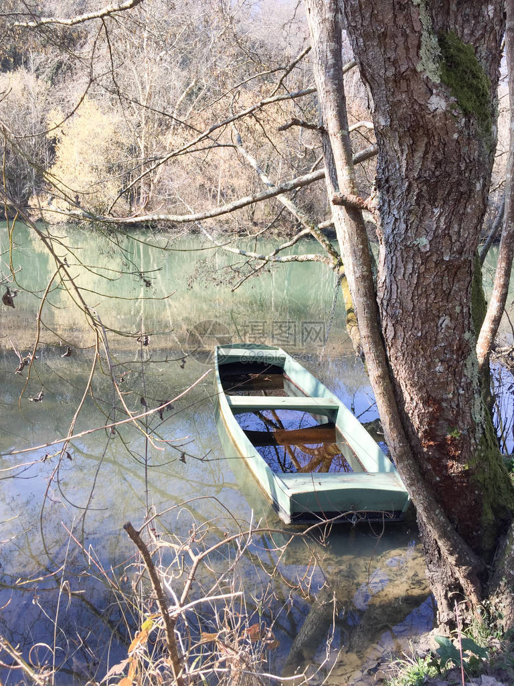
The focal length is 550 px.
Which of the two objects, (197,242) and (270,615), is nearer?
(270,615)

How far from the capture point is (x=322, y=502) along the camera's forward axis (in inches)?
144

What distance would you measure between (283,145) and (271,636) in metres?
8.29

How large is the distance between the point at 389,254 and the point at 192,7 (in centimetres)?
406

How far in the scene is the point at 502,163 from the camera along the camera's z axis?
9953 mm

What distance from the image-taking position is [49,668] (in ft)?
8.64

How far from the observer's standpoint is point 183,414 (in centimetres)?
616

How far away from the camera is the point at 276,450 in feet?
17.7

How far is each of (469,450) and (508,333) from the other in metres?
6.99

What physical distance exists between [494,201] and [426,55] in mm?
6742

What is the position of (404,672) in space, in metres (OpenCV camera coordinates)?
(0.62, 1.38, 2.33)

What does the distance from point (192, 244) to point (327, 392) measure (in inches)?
480

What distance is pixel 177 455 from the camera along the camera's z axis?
17.6 feet

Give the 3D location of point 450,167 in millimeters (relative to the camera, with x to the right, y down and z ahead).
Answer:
(670, -606, 1920)

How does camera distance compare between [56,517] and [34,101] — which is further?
[34,101]

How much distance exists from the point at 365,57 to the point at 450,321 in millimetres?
978

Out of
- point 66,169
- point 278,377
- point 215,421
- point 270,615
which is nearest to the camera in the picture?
point 270,615

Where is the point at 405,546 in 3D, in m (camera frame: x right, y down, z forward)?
(1.01, 1.38, 3.77)

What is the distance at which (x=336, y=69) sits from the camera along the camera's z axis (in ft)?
7.51

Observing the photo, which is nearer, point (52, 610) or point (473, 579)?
point (473, 579)

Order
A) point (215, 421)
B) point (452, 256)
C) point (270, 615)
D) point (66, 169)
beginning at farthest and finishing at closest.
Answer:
point (66, 169) > point (215, 421) > point (270, 615) > point (452, 256)

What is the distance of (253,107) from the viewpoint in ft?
11.1

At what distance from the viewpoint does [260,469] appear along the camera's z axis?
13.8 ft
